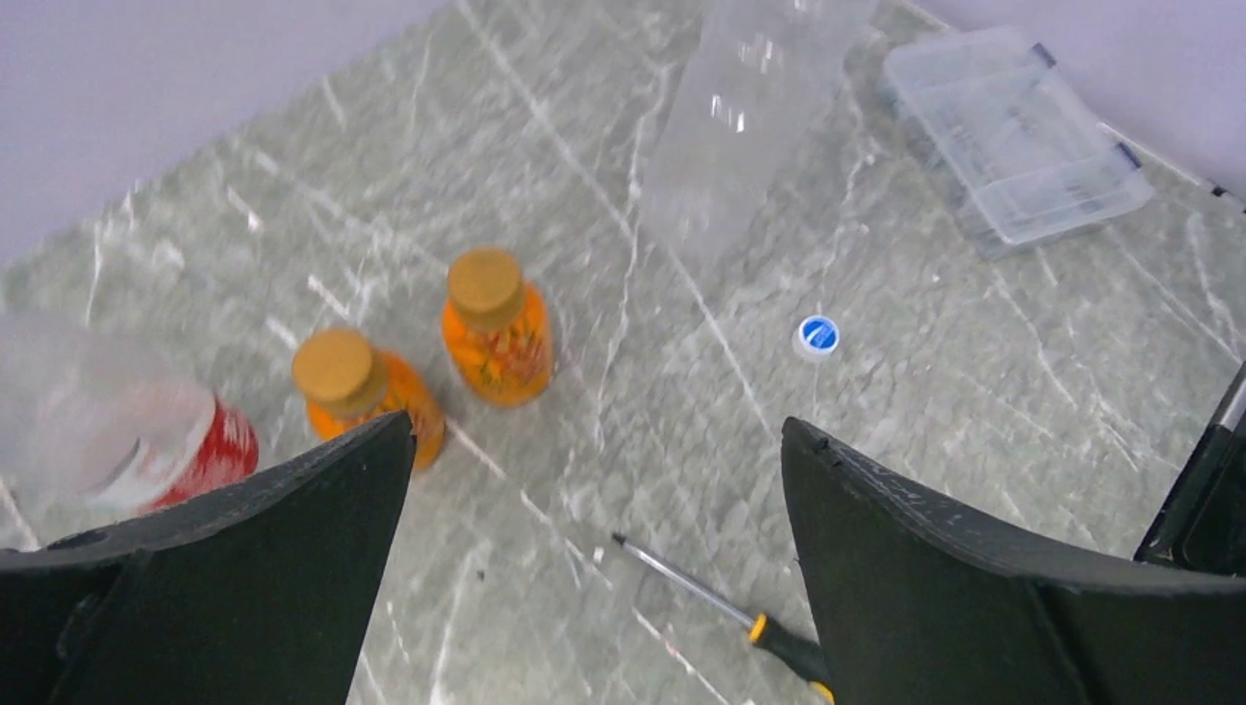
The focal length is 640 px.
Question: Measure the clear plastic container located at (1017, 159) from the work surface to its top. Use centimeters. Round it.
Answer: Approximately 5cm

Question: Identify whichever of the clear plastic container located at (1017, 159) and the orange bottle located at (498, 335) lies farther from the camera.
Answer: The clear plastic container

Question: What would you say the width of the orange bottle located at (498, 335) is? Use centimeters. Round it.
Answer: Approximately 6cm

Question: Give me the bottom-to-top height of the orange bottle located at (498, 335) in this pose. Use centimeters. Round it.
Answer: Approximately 12cm

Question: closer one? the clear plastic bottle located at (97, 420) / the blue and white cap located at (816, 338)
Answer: The clear plastic bottle

